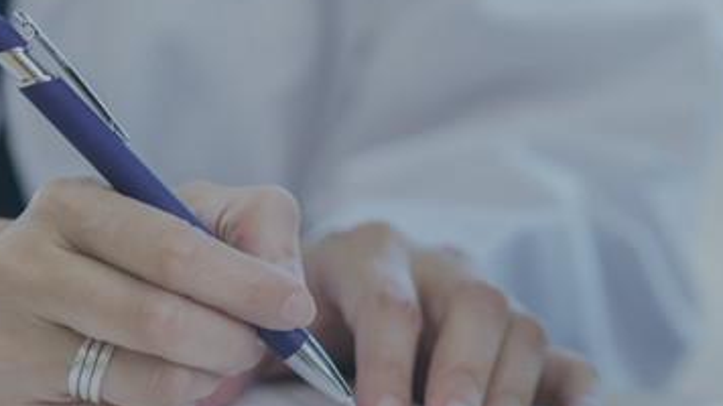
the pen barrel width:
1 centimeter.
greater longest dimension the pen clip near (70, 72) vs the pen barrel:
The pen barrel.
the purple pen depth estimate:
45 centimeters.
